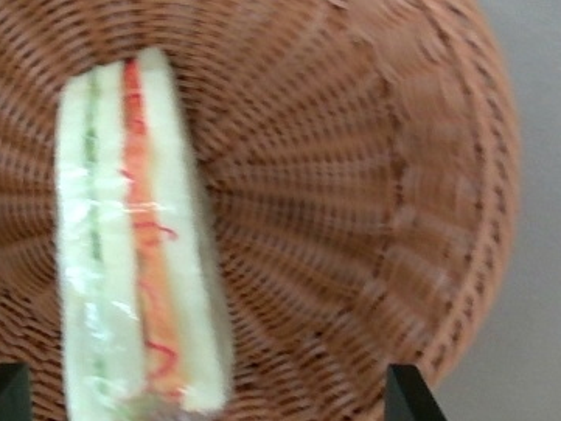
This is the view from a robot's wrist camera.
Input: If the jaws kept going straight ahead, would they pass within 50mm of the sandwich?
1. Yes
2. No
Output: 1.
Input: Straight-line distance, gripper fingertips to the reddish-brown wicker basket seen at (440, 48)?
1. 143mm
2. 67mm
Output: 1.
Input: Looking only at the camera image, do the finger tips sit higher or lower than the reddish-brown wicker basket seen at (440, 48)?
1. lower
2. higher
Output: 1.
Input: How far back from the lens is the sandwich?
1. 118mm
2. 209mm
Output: 2.
